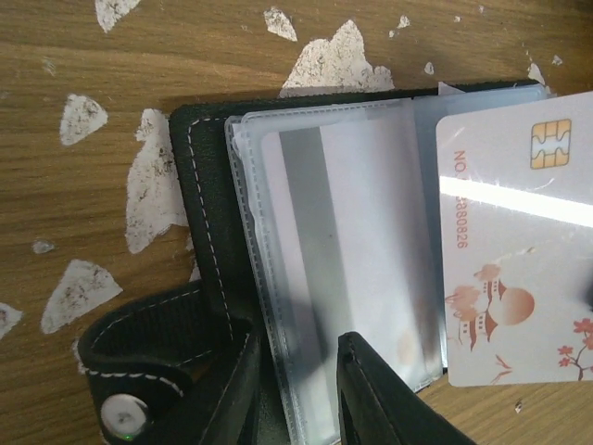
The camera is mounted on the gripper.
1. If the round metal stud slid into the white VIP card at [515, 164], which way would the white VIP card at [515, 164] get knocked from the camera's view, right or left?
right
2. Suppose a calibration error shifted a marker from the white VIP card at [515, 164] to the round metal stud. In which direction is the shift, left or right?
left
